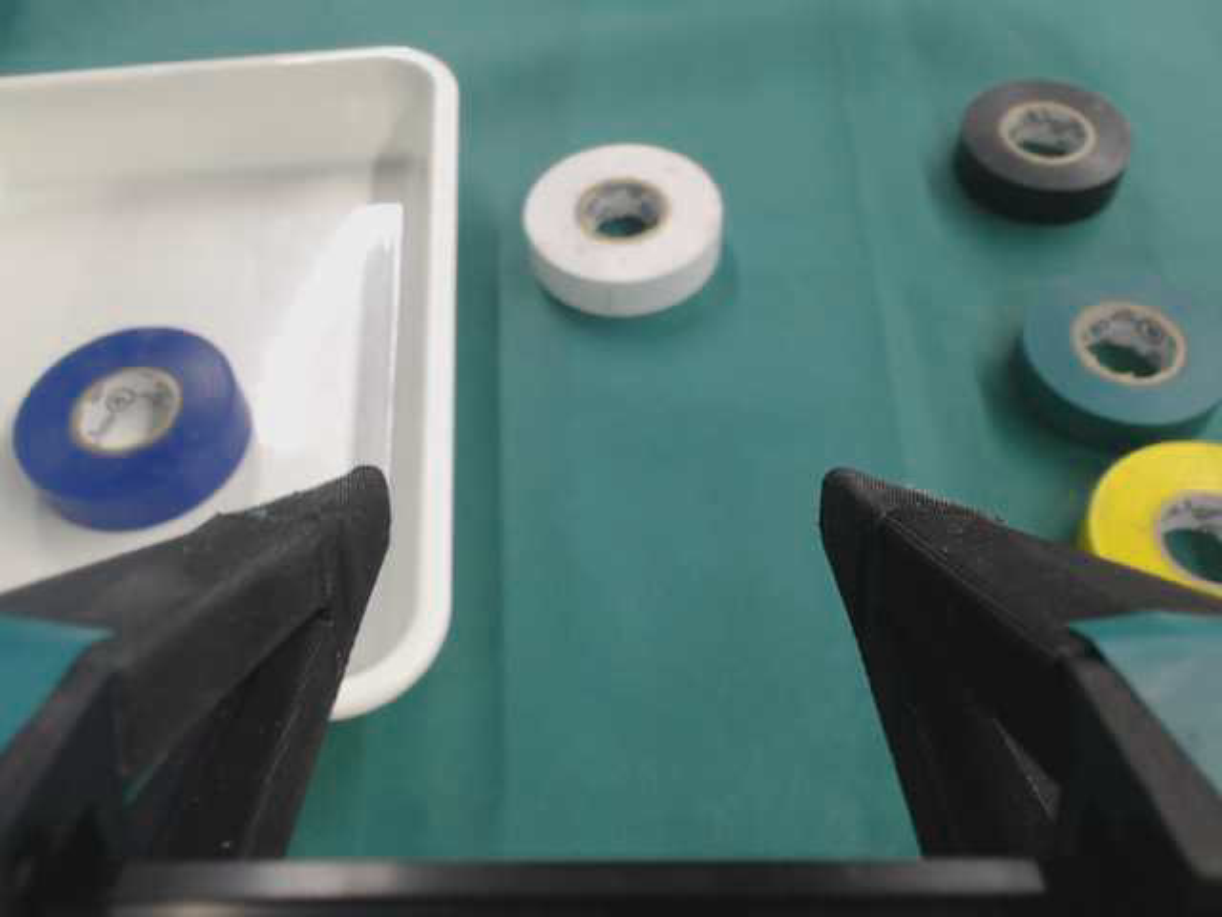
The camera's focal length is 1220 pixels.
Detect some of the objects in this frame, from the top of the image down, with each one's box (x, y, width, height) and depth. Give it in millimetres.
1. white plastic tray: [0, 50, 458, 666]; 501 mm
2. black tape roll: [957, 82, 173, 140]; 490 mm
3. white tape roll: [523, 145, 201, 172]; 489 mm
4. blue tape roll: [1020, 281, 202, 166]; 430 mm
5. blue tape roll: [13, 329, 237, 200]; 425 mm
6. yellow tape roll: [1079, 441, 143, 155]; 382 mm

